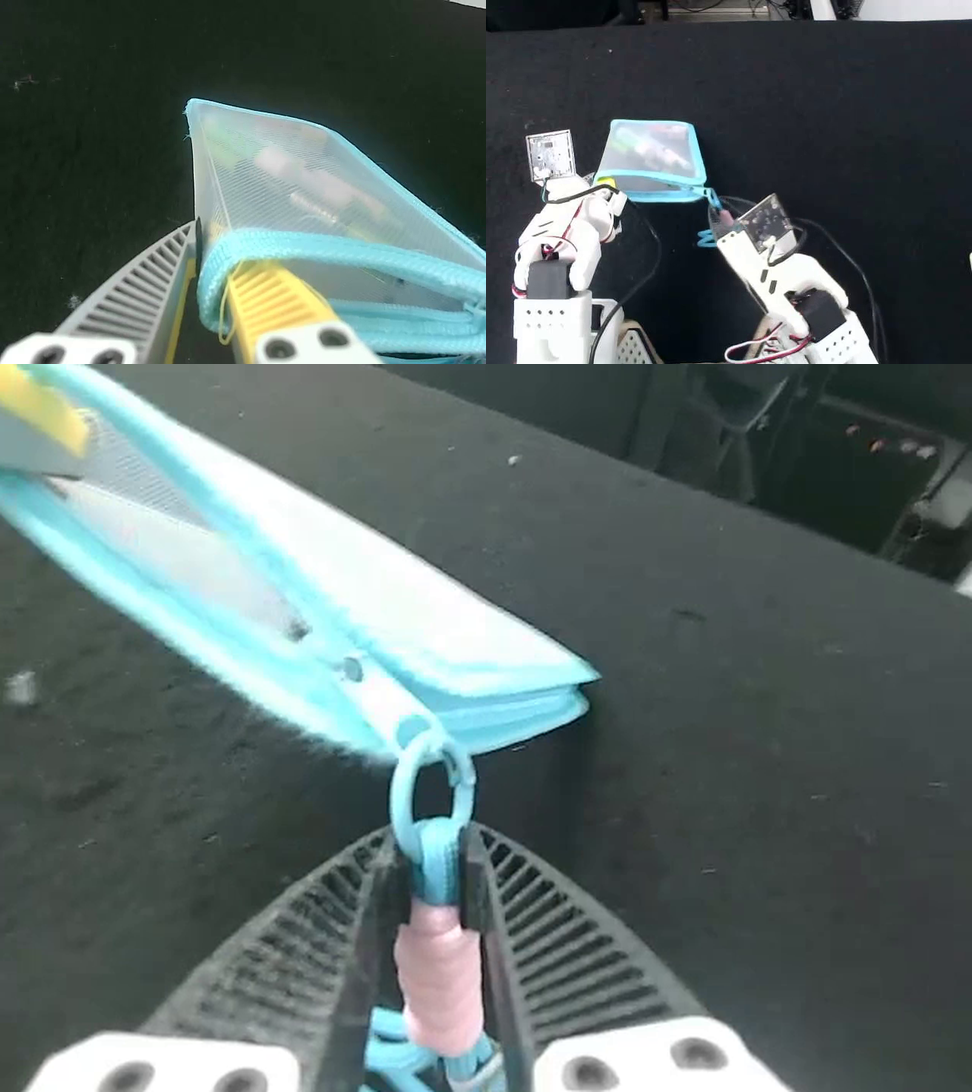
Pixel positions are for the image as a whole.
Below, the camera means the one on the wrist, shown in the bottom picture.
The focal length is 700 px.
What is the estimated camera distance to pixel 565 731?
0.963 feet

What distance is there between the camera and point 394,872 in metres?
0.120

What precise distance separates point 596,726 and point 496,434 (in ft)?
0.829

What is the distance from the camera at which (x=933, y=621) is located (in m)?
0.370

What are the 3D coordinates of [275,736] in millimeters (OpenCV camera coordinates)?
(-83, 4, 273)

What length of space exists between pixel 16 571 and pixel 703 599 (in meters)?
0.333

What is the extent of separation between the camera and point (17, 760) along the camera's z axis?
0.255m

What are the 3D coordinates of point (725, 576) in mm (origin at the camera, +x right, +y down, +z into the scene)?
(128, -81, 378)

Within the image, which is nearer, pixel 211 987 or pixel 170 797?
pixel 211 987

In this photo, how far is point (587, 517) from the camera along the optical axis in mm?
404

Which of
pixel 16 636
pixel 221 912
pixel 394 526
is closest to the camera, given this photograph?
pixel 221 912

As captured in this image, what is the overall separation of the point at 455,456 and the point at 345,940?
38.9 centimetres

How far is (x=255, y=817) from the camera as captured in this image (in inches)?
9.81

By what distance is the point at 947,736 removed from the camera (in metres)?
0.316

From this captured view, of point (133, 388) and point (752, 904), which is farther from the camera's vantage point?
point (133, 388)

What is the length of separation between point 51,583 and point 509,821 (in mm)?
238

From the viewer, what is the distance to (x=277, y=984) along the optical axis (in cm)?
9.0
